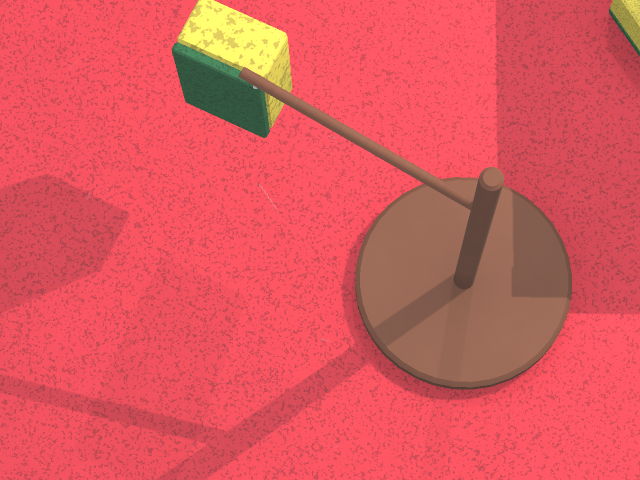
Prompt: How far is the spot at column 391, row 337 to the sponge at column 222, row 61, in centimeters? Roughly is fine.
Response: 24 centimetres

Prompt: Depth to the sponge at column 222, row 61, please. Use centimeters. Roughly is fine.
Response: 97 centimetres

Prompt: what is distance of the spot at column 629, row 243 to the camera
Use centimeters. Roughly is fine.
Response: 114 centimetres

Prompt: depth of the spot at column 343, row 243
Use centimeters. Roughly is fine.
Response: 115 centimetres

